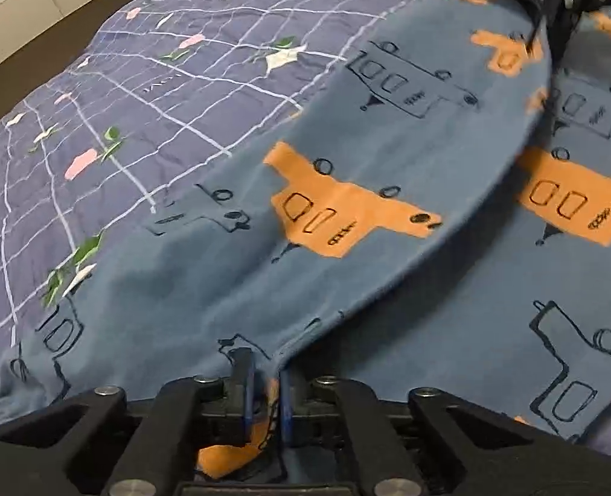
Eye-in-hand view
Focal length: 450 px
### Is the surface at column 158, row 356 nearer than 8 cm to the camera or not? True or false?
false

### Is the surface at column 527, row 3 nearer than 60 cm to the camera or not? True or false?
true

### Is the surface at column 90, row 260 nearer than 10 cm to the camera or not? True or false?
false

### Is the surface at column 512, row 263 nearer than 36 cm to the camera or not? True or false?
true

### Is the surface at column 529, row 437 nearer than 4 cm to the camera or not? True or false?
false

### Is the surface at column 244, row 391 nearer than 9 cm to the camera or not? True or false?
false

